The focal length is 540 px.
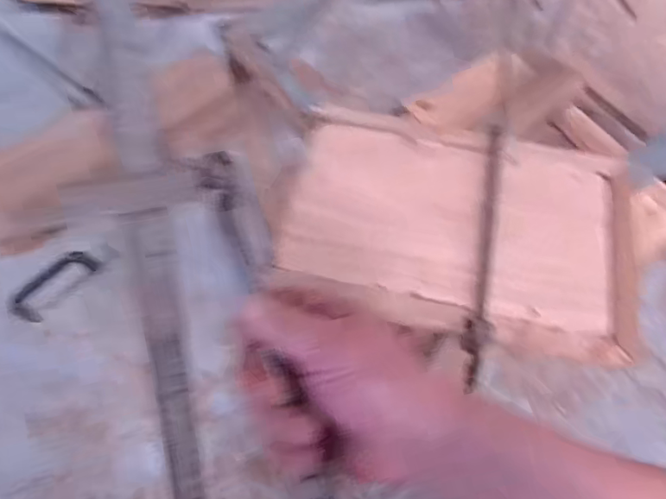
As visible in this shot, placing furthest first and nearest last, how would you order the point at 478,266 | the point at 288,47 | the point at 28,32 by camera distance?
the point at 28,32 → the point at 288,47 → the point at 478,266

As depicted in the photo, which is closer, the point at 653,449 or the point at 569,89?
the point at 653,449

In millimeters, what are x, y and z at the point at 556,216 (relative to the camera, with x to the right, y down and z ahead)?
(335, -50, 789)

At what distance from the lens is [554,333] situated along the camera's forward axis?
0.694 metres

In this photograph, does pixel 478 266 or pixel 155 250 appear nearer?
pixel 155 250

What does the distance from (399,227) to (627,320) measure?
341 millimetres

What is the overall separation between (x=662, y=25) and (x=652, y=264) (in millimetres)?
1066

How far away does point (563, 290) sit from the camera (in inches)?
28.51

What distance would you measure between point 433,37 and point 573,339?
1.594 meters

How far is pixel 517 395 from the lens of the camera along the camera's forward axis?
1.338m

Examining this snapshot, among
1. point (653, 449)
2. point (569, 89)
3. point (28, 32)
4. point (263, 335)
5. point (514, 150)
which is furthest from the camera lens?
point (28, 32)

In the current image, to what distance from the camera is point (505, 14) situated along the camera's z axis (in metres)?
1.893

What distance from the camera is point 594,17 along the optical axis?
6.736 feet

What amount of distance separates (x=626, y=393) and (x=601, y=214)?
78.4 cm

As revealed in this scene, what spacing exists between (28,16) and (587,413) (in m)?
2.464

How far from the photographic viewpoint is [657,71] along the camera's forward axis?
2.021 metres

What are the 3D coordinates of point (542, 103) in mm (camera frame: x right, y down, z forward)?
(634, -444, 1599)

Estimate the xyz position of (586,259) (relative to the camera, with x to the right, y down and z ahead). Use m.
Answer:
(0.360, 0.014, 0.747)

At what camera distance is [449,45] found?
78.58 inches

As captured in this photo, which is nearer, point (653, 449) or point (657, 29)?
point (653, 449)

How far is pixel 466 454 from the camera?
0.867 feet

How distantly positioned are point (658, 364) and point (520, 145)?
0.880 meters

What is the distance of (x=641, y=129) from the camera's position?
1534 mm
